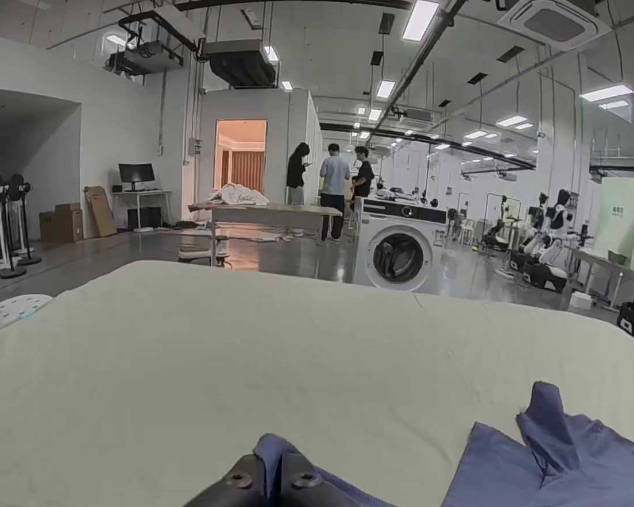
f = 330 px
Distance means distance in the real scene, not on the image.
Question: Give me the direct distance from pixel (21, 196) to pixel (278, 386).
Answer: ~4.2 m.

Question: How far back from the lens is pixel (344, 174)?
Answer: ~5.3 m.

Question: Compare pixel (479, 407) with pixel (21, 196): which one is closer to the camera?
Answer: Pixel (479, 407).

Question: the depth at pixel (193, 113)?
Answer: ~6.4 m.

Question: Find the distance between pixel (223, 143) and the camera.
Answer: ~7.1 m.

Question: For this image, determine the depth of pixel (278, 386).
Answer: ~0.5 m.

